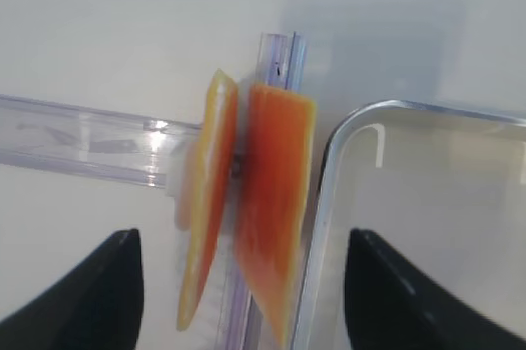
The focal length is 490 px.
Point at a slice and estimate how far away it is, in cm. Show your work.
Location: (281, 115)
Edges: (261, 309), (284, 90)
Apparent span = √((284 − 261)² + (309 − 90)²) = 220 px
Real span ≈ 8.6 cm
Distance from the camera = focal length × real span ÷ apparent span = 490 × 8.6 ÷ 220 = 19.2 cm
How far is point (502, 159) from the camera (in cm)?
24.3
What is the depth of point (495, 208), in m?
0.25
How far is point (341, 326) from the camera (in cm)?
25.8
